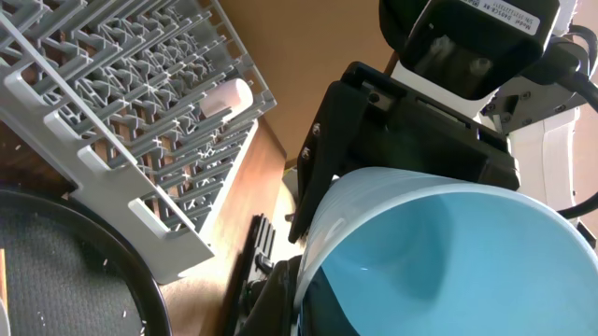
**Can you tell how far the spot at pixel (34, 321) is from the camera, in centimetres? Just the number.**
27

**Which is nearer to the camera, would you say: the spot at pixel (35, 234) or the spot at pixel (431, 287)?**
spot at pixel (431, 287)

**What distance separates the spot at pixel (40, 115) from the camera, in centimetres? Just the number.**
28

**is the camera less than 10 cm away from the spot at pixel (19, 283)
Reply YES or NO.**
NO

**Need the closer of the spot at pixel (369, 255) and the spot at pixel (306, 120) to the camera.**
spot at pixel (369, 255)

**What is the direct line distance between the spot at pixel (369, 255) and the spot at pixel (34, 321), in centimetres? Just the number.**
31

